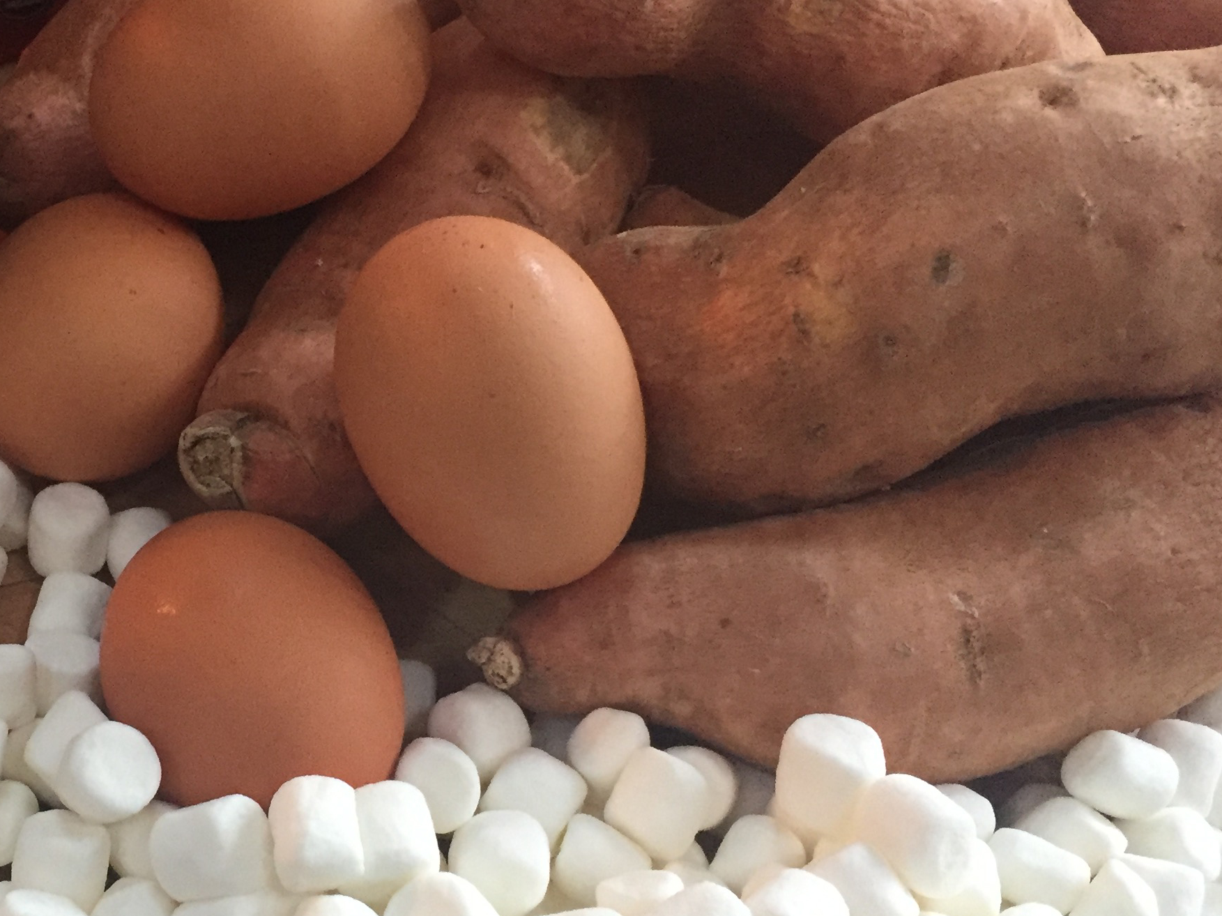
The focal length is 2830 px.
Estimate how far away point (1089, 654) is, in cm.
44.4
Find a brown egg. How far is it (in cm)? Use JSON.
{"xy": [491, 403], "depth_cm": 41.5}
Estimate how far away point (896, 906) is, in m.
0.417
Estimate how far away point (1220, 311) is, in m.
0.440
